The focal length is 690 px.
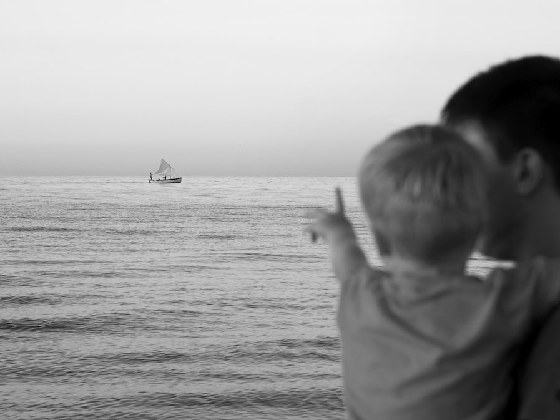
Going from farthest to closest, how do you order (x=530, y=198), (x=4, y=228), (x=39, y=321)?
(x=4, y=228)
(x=39, y=321)
(x=530, y=198)

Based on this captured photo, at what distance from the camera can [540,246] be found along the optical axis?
48.7 inches

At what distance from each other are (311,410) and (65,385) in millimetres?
3688

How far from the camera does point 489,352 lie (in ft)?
3.94

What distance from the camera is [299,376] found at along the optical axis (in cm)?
1038

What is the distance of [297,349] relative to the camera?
11.8 metres

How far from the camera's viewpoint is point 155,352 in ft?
39.1

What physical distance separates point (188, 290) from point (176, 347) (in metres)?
5.78

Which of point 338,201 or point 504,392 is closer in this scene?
point 504,392

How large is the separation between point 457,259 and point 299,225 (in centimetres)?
3653

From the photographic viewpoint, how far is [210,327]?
13.7 metres

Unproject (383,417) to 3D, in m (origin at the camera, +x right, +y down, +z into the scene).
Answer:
(0.19, 0.39, 1.29)

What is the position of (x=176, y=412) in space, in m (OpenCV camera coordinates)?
(-1.37, 2.69, 9.16)

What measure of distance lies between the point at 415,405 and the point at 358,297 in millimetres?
223

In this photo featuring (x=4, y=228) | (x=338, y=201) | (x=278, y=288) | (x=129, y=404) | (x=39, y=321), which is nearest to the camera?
(x=338, y=201)

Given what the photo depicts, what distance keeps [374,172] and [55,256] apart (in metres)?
24.6

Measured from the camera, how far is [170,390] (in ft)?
32.4

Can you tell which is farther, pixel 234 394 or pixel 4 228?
pixel 4 228

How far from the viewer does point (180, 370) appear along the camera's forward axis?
10.9 m

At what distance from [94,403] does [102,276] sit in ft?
37.2

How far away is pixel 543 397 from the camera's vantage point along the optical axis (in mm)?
1047

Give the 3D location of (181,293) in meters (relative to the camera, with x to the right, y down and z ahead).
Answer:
(-2.51, 2.13, 17.52)

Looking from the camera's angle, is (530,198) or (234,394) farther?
(234,394)
